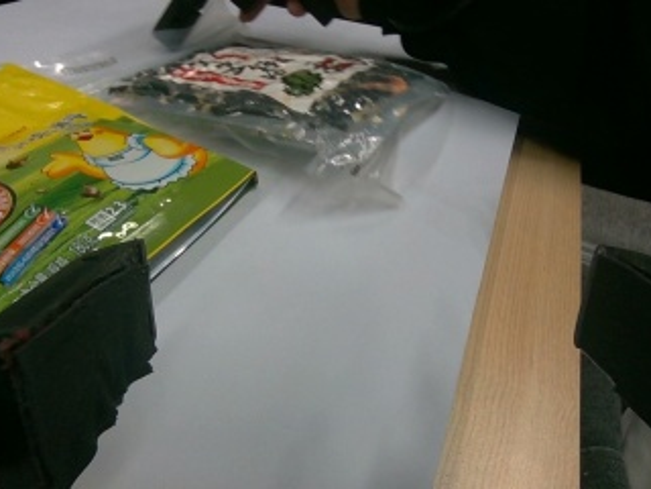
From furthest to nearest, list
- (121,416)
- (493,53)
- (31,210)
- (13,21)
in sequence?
(13,21) > (493,53) > (31,210) > (121,416)

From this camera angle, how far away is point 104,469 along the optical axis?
5.04 inches

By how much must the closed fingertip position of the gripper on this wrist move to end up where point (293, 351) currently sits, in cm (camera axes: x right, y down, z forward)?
(-2.1, 3.2, 5.0)

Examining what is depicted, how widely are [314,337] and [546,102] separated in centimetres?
26.4

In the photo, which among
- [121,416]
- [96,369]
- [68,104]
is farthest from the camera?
[68,104]

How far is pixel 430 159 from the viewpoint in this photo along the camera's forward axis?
27.4cm

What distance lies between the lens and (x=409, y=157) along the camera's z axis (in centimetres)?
27.5

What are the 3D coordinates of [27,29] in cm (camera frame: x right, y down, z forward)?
(-26.5, -19.1, 38.8)

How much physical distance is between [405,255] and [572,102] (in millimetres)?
204

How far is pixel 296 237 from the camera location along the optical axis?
0.691 ft

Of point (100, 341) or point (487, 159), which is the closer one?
point (100, 341)

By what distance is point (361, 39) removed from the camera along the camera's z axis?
0.431 metres

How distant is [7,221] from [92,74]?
0.201 metres

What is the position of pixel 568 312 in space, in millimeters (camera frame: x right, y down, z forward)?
(114, 32, 206)

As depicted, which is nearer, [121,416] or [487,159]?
[121,416]

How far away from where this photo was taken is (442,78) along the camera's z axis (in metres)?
0.369

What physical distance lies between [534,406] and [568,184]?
7.04 inches

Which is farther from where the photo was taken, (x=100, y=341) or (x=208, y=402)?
(x=208, y=402)

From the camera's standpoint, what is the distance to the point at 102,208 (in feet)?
0.602

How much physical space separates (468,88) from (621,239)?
1154 mm

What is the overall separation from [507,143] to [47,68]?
0.342 metres

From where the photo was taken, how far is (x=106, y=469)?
12.8 cm

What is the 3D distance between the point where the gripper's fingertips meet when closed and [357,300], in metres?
0.073

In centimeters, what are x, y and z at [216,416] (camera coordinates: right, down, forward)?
(-3.5, 5.6, 14.3)

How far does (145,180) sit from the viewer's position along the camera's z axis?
20.1 cm

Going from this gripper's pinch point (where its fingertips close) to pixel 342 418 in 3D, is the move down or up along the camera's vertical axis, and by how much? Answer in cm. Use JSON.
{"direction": "down", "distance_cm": 5.0}

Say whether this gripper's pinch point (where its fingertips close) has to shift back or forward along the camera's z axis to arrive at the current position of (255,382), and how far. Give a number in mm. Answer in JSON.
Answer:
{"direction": "forward", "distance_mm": 40}
